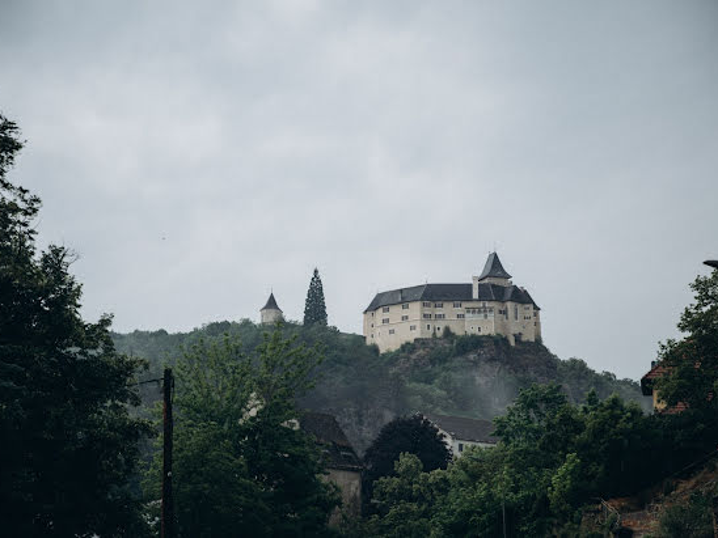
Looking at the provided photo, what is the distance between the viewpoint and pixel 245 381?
4162 cm

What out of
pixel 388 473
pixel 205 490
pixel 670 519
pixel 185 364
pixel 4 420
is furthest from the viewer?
pixel 388 473

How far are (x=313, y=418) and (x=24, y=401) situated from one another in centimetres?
4904

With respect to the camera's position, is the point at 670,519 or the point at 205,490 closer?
the point at 670,519

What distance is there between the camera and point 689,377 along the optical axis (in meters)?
37.4

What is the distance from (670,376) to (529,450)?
10.1 m

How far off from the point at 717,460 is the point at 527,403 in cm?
2274

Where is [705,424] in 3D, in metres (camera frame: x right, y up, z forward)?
(15.56, -7.00, 35.68)

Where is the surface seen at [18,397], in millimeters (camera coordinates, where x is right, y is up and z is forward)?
(-10131, -3827, 24070)

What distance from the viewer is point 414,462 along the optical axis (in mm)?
71107

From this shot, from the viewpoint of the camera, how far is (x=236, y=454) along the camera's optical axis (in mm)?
40404

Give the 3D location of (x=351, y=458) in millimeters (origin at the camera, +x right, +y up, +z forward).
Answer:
(-630, -16707, 70462)

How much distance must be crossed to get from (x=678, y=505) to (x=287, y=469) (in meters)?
19.3

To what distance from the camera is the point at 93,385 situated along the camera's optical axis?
27.9 meters

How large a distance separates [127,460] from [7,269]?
25.4 ft

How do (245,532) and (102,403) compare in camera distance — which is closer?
(102,403)

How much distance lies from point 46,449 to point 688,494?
75.7 ft

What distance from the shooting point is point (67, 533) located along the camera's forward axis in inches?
998

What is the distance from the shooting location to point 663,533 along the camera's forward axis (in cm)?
2760

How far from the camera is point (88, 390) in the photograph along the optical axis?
2785 centimetres

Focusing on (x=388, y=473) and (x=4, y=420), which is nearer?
(x=4, y=420)

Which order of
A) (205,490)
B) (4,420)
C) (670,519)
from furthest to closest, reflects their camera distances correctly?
(205,490) > (670,519) > (4,420)

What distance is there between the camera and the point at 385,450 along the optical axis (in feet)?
253
